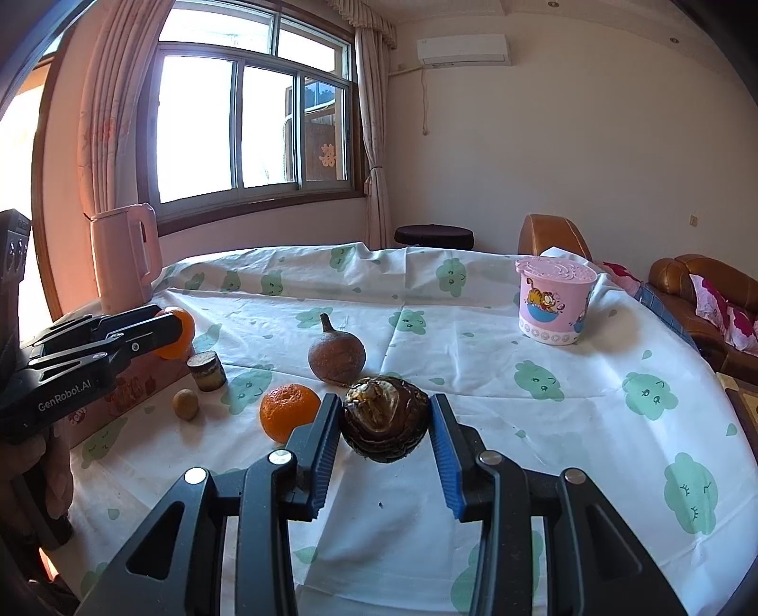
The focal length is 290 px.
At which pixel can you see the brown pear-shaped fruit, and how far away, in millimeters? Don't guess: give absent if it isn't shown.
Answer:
336,356, 233 mm
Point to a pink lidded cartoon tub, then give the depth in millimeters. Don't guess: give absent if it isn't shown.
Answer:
554,301, 274 mm
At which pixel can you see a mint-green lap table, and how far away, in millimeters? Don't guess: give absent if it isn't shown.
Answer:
absent
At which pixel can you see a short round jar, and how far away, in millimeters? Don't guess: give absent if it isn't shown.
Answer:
207,371, 229 mm
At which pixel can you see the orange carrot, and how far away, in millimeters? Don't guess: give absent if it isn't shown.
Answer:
absent
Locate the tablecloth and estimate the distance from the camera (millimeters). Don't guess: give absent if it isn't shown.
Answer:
473,379, 251 mm
